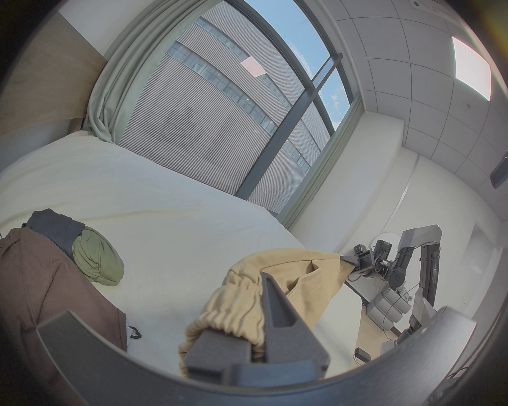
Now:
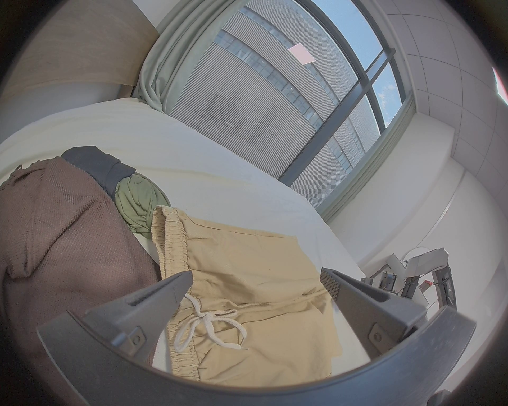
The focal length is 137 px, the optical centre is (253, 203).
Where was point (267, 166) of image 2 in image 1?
[225, 181]
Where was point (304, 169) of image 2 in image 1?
[263, 176]
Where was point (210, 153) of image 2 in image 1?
[160, 179]
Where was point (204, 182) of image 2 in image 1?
[152, 217]
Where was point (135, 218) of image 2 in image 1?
[91, 270]
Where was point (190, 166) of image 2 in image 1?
[138, 203]
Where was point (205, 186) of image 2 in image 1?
[152, 222]
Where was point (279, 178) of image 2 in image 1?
[238, 189]
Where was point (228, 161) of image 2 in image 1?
[181, 184]
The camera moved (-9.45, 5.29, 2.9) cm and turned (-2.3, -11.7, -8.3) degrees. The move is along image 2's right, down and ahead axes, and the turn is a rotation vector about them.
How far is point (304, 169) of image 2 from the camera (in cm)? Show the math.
Same point in image 1: (263, 176)
Lens distortion: small
Without the rotation = (263, 176) rotated by (2.3, 11.7, 8.3) degrees = (297, 173)
Parallax in x = 297 - 304 = -7 px, too small to triangulate
Depth ≈ 140.4 cm
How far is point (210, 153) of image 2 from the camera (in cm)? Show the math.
Same point in image 1: (160, 179)
Lens distortion: too large to triangulate
Depth ≈ 65.9 cm
